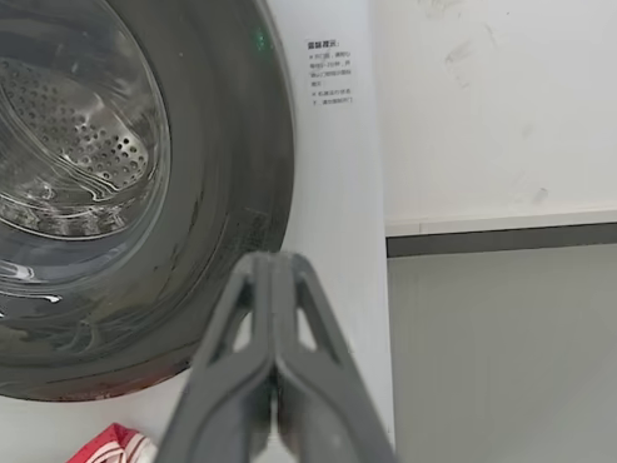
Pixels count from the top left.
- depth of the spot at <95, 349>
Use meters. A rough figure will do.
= 0.52
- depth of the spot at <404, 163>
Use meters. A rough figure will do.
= 1.11
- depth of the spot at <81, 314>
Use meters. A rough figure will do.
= 0.52
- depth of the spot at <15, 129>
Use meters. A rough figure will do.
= 0.53
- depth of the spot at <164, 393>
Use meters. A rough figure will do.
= 0.59
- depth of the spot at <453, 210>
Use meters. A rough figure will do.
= 1.15
